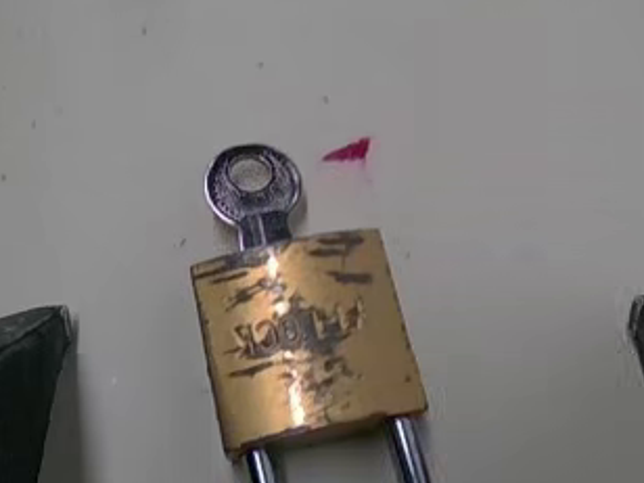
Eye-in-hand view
Point to a key, then give the depth in millimeters.
(247, 189), 109 mm

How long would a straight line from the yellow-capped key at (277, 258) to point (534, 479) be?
I can't answer that: there isn't a yellow-capped key in the photo.

